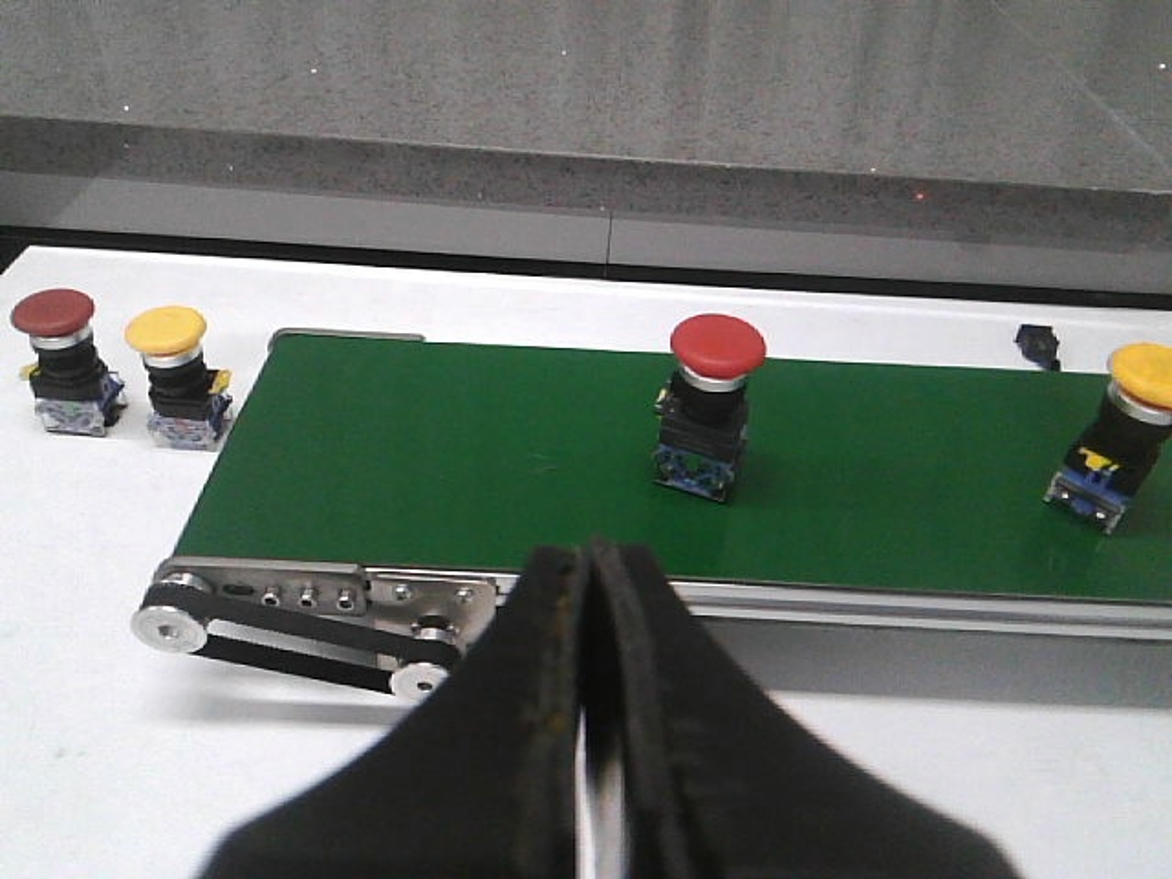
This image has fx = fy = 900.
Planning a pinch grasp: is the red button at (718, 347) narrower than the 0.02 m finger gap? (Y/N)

N.

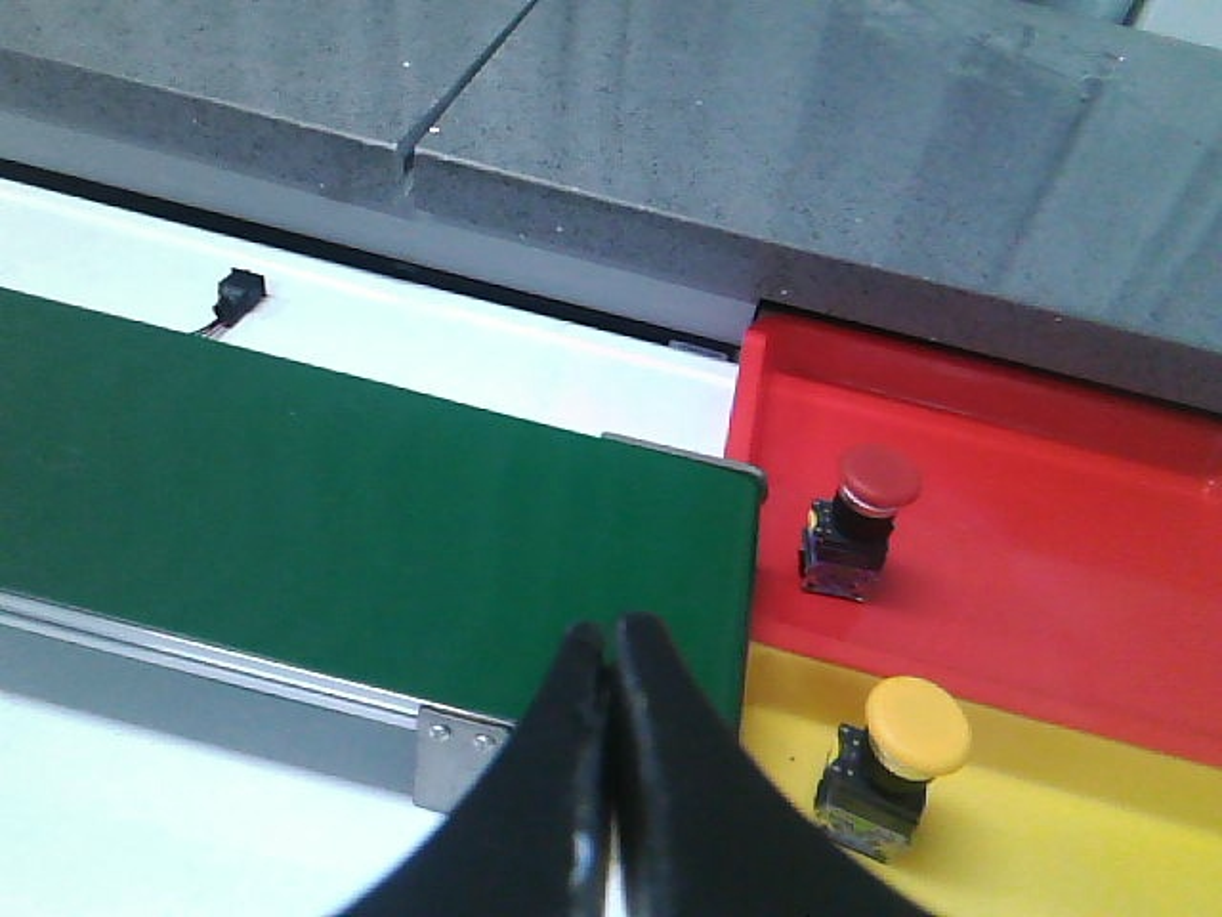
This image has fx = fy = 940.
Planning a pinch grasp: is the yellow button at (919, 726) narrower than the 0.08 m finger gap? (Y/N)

Y.

